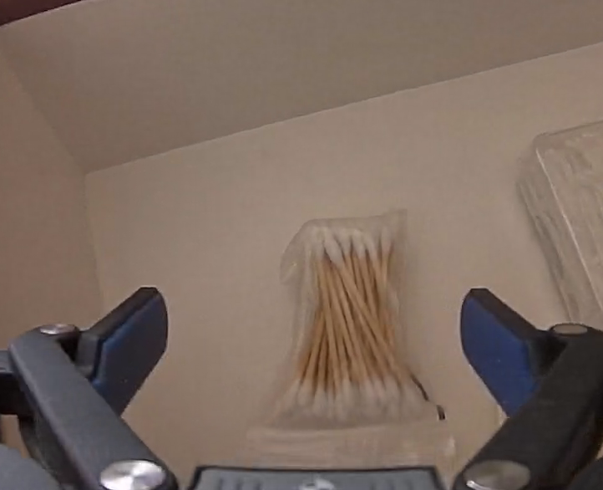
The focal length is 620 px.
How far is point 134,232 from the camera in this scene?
0.261 meters

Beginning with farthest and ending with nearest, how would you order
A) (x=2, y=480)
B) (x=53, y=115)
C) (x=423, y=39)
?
(x=423, y=39)
(x=53, y=115)
(x=2, y=480)

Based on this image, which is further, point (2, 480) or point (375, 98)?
point (375, 98)

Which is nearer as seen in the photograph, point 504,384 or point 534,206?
point 504,384

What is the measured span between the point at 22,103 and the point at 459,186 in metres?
0.181

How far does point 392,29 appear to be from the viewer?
9.27 inches

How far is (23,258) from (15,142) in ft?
0.130

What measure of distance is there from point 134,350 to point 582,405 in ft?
0.282

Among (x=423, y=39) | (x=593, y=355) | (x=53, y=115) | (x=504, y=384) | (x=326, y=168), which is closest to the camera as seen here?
(x=593, y=355)

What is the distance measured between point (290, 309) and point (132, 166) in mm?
96

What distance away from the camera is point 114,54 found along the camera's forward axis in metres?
0.204

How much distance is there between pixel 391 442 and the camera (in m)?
0.222

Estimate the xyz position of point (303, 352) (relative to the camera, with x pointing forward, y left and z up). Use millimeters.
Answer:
(226, -1, -39)

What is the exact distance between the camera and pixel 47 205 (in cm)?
20.7

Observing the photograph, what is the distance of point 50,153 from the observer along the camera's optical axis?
224mm

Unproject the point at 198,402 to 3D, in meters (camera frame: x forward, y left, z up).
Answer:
(0.236, 0.040, -0.062)

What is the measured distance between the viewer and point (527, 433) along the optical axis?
0.073 metres

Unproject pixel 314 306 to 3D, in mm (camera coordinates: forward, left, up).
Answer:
(228, -5, -23)

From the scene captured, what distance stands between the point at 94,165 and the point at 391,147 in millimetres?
132

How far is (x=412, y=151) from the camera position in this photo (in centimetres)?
27.2

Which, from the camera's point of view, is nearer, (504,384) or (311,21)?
(504,384)

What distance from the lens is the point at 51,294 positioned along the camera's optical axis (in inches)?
7.52

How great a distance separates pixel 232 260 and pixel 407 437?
3.92 inches
